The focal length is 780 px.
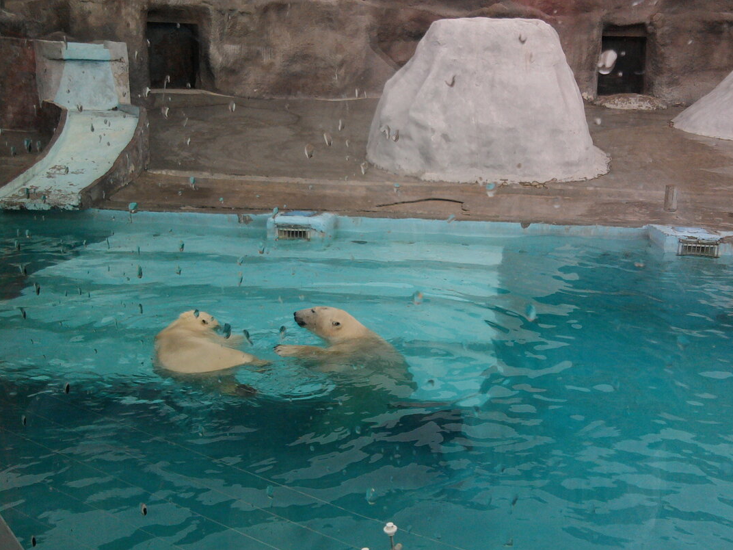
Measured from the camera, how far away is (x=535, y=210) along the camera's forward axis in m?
7.56

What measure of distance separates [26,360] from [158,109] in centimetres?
771

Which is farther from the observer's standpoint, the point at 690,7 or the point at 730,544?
the point at 690,7

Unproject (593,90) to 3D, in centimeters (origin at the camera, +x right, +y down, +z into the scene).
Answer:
(433, -352, 1468)

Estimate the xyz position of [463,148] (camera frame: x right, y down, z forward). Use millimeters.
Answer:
(1108, -1442, 8771)

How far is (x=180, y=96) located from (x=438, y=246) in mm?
7112

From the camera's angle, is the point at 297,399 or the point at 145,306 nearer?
the point at 297,399

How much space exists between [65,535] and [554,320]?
3311mm

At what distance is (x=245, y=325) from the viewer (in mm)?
4814

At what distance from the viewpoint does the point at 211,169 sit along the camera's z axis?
873cm

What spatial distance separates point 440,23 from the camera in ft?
29.8

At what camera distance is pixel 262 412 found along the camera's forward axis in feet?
11.9

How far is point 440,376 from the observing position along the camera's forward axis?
4.20 meters

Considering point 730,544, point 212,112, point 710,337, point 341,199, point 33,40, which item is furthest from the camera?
point 212,112

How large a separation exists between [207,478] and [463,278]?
314cm

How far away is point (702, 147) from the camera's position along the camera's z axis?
34.2ft

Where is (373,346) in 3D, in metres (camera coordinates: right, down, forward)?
(0.04, 0.39, 4.19)

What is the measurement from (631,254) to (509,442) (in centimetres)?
348

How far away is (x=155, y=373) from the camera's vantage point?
3982mm

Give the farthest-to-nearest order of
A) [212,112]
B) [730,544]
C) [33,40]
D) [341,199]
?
1. [212,112]
2. [33,40]
3. [341,199]
4. [730,544]

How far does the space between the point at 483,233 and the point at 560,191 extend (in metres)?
1.93

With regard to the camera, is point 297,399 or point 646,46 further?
point 646,46

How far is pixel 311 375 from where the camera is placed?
3.94 m
